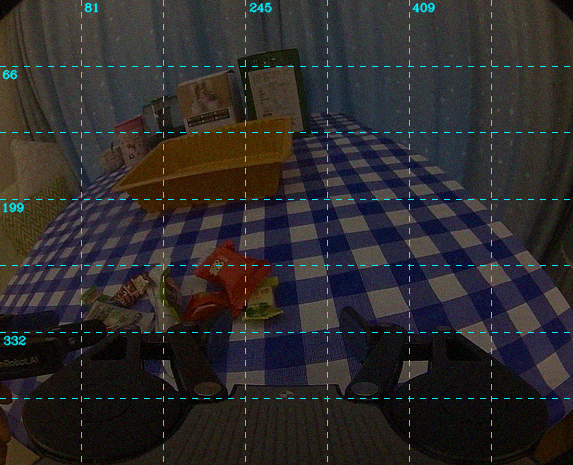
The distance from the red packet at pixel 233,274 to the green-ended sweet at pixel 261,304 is three centimetres.
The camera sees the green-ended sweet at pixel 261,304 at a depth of twenty centimetres.
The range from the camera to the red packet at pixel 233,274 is twenty-one centimetres.
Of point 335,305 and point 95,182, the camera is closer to point 335,305.
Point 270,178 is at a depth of thirty-four centimetres.
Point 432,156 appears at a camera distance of eighty-one centimetres.
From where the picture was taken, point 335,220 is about thirty centimetres away.
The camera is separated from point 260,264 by twenty-two centimetres.
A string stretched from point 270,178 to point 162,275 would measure nineteen centimetres.
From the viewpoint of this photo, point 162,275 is twenty-two centimetres away.
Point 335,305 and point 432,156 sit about eighty-six centimetres from each other.
